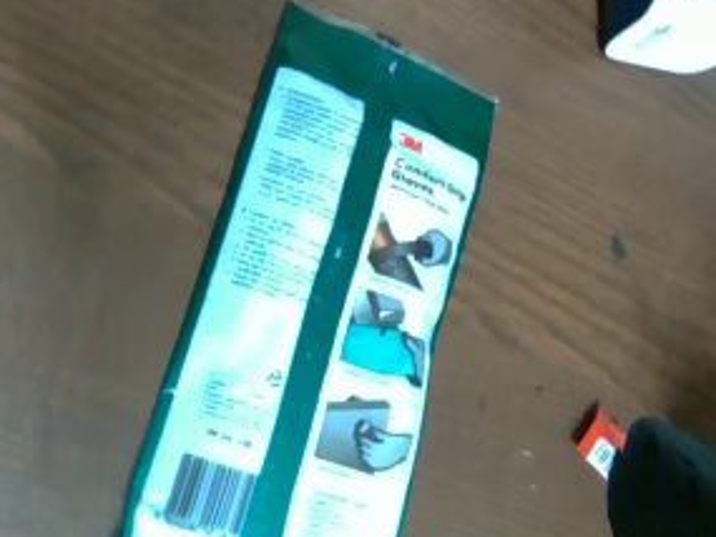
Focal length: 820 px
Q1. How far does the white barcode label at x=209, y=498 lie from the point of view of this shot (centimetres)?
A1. 36.6

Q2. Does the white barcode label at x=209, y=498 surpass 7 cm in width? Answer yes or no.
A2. no

